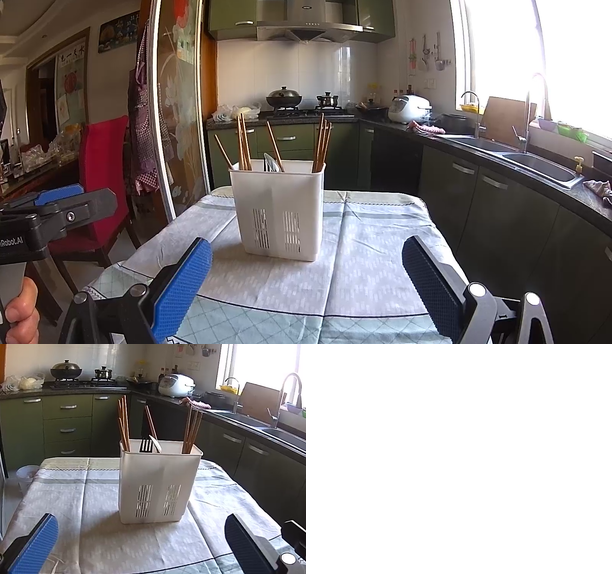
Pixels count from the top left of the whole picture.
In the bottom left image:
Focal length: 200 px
What's the actual width across the white utensil holder near x=159, y=486? Report lengths in centimeters. No need to be exact.
Answer: approx. 14 cm
